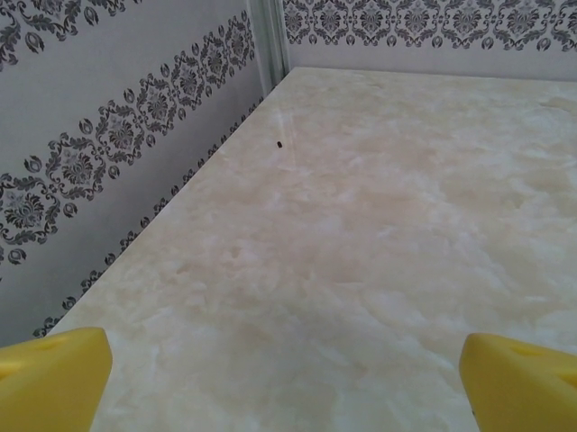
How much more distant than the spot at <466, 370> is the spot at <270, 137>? 35.6 cm
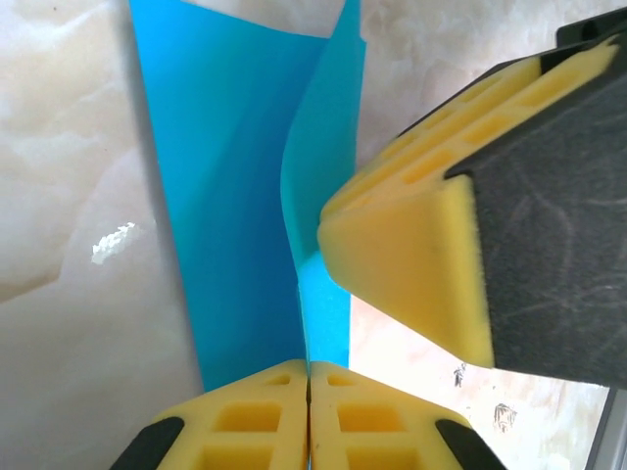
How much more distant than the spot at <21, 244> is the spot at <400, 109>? 7.3 cm
